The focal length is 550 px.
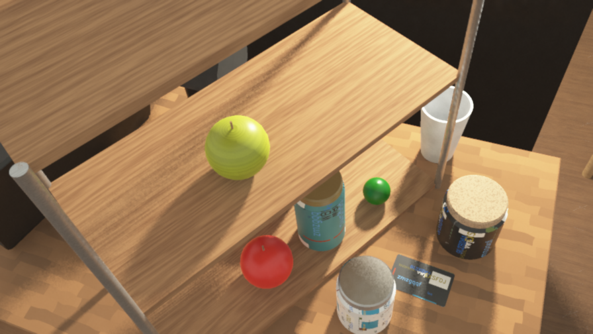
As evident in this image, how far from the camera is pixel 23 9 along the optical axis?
1.422 ft

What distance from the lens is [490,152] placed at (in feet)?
2.994

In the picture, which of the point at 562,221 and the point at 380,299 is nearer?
the point at 380,299

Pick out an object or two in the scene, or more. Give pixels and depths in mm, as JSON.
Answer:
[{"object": "cup", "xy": [437, 127], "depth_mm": 826}, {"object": "ball", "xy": [376, 191], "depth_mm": 825}, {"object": "jar", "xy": [365, 295], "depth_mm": 677}]

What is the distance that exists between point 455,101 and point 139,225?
42.4cm

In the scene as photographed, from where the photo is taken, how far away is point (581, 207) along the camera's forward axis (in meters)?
1.596

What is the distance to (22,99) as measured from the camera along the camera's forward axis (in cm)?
37.2

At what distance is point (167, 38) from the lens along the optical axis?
0.398m

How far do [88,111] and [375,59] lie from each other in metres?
0.436

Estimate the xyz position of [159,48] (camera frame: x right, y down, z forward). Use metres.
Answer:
(-0.098, -0.084, 0.392)

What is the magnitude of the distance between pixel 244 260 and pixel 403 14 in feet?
2.255

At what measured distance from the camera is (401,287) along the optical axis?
30.75 inches

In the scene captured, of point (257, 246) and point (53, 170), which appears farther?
point (53, 170)

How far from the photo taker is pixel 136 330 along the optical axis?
0.774m

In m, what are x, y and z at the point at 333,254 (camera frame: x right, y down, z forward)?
(0.054, 0.129, 0.811)

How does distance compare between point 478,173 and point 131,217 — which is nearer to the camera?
point 131,217

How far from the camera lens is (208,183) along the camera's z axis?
2.007 ft

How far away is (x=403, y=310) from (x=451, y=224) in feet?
0.446
